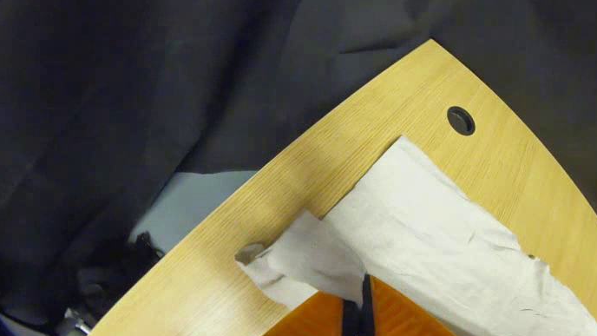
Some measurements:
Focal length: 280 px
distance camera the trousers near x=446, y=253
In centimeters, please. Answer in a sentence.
The trousers near x=446, y=253 appear at a camera distance of 26.0 cm.
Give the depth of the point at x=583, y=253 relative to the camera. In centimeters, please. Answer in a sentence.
The image puts the point at x=583, y=253 at a depth of 29.3 cm.
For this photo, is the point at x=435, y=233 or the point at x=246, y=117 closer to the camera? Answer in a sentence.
Comparing the point at x=435, y=233 and the point at x=246, y=117, the smaller distance from the camera belongs to the point at x=435, y=233.
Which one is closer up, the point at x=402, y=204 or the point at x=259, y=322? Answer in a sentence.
Between the point at x=259, y=322 and the point at x=402, y=204, the nearer to the camera turns out to be the point at x=259, y=322.
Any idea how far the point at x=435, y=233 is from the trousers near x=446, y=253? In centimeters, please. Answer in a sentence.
The vector from the point at x=435, y=233 to the trousers near x=446, y=253 has a length of 3.2 cm.
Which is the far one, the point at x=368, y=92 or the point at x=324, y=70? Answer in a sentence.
Of the point at x=368, y=92 and the point at x=324, y=70, the camera is farther from the point at x=324, y=70.
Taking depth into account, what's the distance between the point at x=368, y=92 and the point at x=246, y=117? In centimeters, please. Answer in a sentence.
The vector from the point at x=368, y=92 to the point at x=246, y=117 has a length of 35.6 cm.
